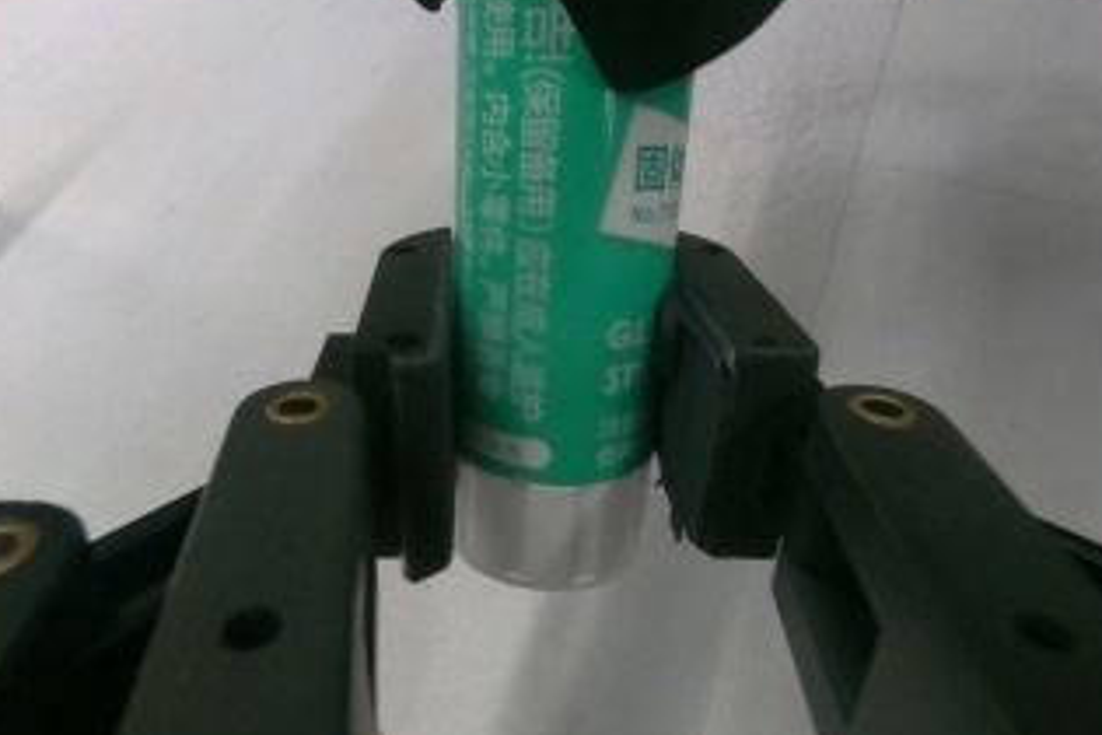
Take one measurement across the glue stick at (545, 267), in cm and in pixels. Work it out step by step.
Physical size: about 2.7 cm
Edges: (455, 266), (669, 269)
Size in the image = sqrt((669 - 455)^2 + (269 - 266)^2) = 214 px
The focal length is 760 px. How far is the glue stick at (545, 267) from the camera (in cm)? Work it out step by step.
Depth = focal length * physical size / size in the image = 760 * 2.7 / 214 = 9.6 cm
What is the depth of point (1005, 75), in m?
0.221
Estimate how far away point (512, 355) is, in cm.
9.5
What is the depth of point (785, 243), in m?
0.194
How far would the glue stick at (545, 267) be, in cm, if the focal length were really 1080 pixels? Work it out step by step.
Depth = focal length * physical size / size in the image = 1080 * 2.7 / 214 = 13.6 cm
